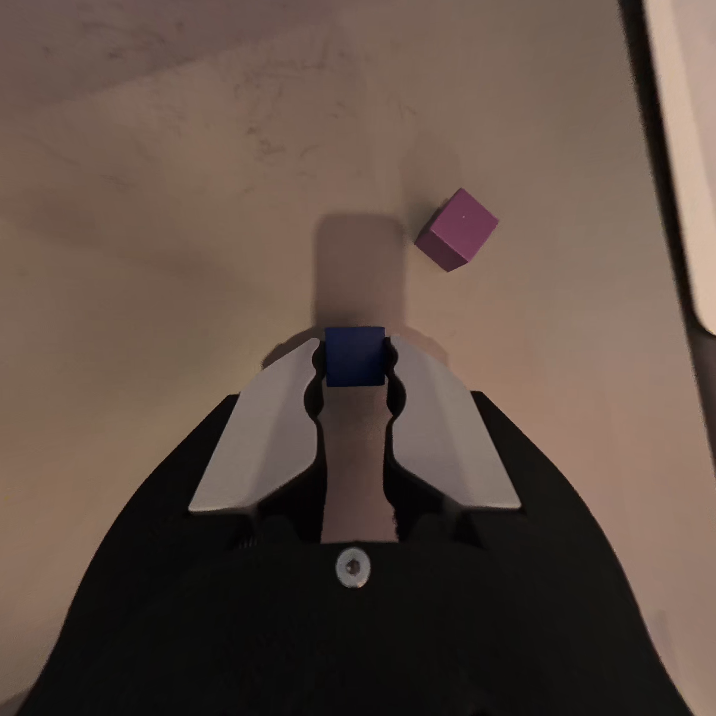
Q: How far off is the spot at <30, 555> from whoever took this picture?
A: About 152 mm from the camera.
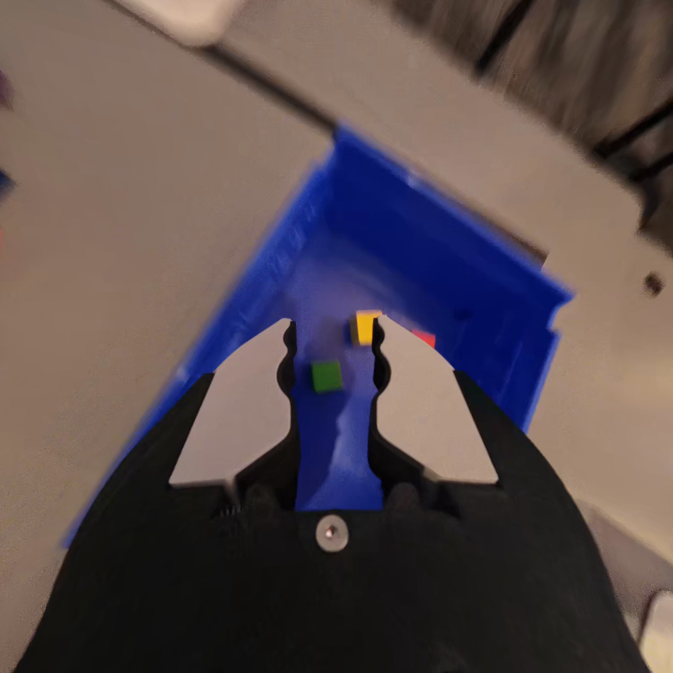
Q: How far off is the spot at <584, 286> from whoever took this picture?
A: About 357 mm from the camera.
